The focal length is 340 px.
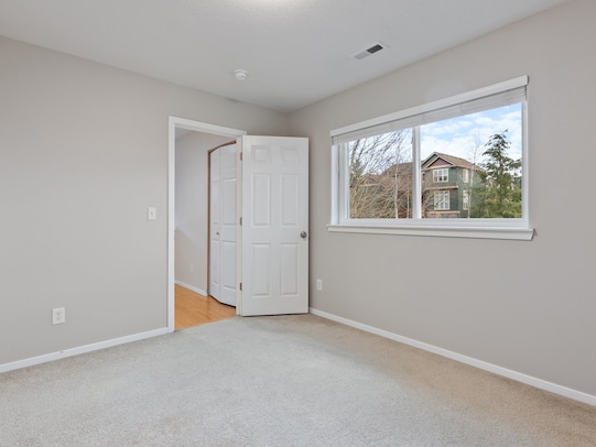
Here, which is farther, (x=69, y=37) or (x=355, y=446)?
(x=69, y=37)

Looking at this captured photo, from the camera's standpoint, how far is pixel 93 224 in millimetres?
2723

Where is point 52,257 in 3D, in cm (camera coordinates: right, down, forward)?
(-187, 26, 251)

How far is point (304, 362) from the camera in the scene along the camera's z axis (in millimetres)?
2515

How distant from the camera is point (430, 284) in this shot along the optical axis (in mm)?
2785

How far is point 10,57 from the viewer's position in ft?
7.70

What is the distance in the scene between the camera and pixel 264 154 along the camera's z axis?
373cm

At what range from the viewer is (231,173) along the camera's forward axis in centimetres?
422

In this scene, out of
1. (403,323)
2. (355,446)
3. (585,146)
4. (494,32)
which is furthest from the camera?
(403,323)

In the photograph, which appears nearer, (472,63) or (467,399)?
(467,399)

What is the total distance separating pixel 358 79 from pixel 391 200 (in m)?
1.17

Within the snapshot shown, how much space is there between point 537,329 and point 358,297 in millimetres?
1464

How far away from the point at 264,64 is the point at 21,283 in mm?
2506

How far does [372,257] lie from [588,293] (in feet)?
5.08

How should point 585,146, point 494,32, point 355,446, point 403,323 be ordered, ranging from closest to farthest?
point 355,446, point 585,146, point 494,32, point 403,323

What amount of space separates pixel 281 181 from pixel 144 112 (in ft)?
4.94

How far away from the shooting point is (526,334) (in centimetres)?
228

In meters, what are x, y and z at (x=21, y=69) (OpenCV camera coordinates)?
(-2.00, -1.11, 2.39)

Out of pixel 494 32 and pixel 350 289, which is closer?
pixel 494 32

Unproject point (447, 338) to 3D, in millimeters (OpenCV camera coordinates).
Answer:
(1160, 895, 2677)

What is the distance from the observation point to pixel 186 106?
3.29 m

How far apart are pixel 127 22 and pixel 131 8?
0.18 metres

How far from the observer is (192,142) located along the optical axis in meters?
5.13
